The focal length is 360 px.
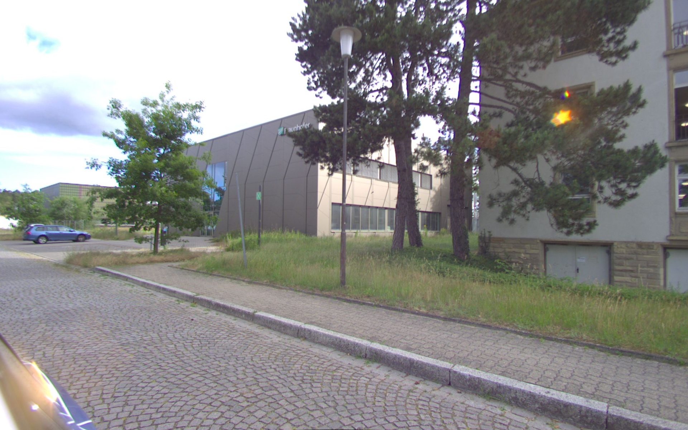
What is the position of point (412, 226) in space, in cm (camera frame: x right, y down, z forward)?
(366, 61, 1759)

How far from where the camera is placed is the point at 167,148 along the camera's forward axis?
51.2 feet

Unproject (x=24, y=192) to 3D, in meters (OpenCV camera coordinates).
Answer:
(-32.13, -2.13, 36.56)

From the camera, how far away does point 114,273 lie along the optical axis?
10.9 metres

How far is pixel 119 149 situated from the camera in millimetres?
15873

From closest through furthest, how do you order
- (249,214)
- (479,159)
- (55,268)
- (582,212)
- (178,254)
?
(479,159) → (582,212) → (55,268) → (178,254) → (249,214)

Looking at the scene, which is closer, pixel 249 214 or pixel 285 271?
pixel 285 271

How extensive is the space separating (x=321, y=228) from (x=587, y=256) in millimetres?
16330

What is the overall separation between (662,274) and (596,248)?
7.50 ft

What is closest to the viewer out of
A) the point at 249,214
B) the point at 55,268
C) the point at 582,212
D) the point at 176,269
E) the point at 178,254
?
the point at 582,212

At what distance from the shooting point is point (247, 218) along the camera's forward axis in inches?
1265

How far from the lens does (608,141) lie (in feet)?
41.4

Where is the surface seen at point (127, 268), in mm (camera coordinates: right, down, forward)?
(-7073, 1770, 11967)

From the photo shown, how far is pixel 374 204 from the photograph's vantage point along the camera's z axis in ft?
105

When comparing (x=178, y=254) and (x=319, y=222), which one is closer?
(x=178, y=254)

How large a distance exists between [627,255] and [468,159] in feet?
34.4

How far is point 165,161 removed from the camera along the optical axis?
15.4m

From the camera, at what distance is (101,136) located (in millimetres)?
15374

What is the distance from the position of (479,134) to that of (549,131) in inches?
85.6

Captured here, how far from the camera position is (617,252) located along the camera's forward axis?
14626 millimetres

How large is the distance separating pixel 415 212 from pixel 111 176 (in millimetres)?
13431

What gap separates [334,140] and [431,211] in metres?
30.0

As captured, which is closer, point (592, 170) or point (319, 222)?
point (592, 170)
